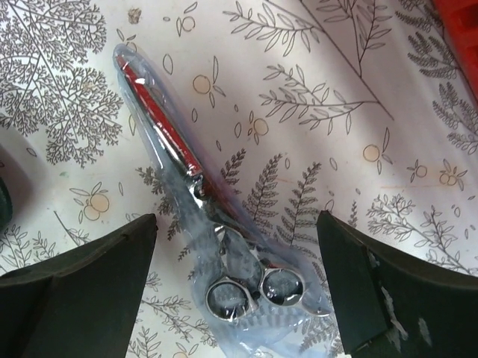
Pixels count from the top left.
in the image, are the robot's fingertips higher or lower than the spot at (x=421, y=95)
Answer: Lower
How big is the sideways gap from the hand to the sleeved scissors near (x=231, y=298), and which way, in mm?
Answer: Left by 3 millimeters
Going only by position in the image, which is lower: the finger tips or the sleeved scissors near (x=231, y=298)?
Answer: The sleeved scissors near (x=231, y=298)
